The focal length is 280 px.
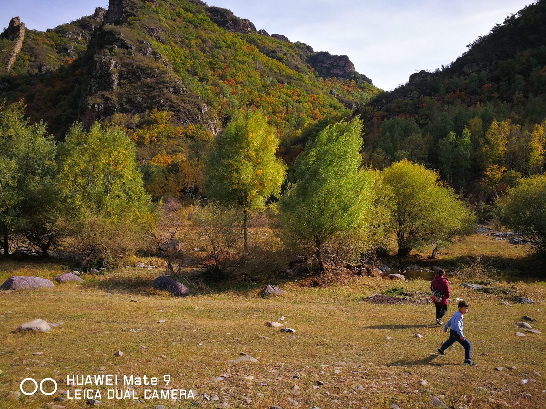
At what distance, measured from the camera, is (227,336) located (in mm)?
8234

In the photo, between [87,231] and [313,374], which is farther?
[87,231]

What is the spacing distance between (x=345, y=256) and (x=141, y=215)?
18.1 metres

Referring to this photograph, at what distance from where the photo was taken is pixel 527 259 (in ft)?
87.6

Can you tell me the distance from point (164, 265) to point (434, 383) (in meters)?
20.7

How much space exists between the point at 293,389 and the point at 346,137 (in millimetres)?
16849

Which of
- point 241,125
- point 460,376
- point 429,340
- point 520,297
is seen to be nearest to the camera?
point 460,376

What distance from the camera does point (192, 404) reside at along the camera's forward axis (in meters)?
4.57

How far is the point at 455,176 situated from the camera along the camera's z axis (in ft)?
202

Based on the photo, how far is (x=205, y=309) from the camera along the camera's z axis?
12188 millimetres

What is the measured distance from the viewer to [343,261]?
20.3 metres

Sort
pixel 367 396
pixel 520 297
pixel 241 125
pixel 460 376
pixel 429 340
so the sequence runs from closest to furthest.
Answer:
pixel 367 396
pixel 460 376
pixel 429 340
pixel 520 297
pixel 241 125

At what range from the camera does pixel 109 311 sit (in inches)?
425

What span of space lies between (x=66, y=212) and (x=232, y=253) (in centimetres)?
1437

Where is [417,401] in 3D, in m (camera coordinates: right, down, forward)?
(2.62, 3.58, 5.06)

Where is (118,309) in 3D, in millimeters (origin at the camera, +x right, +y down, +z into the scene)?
(-6225, 4211, 11250)

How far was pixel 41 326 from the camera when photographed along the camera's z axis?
7785 millimetres

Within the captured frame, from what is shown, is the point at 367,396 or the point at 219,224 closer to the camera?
the point at 367,396

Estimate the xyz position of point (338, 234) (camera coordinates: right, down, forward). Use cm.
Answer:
(447, 203, 1906)

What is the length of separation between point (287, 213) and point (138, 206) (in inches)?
578

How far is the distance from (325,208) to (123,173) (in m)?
18.5

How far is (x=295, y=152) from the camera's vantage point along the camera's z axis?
78.1 meters

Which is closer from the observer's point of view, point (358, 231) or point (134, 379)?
point (134, 379)
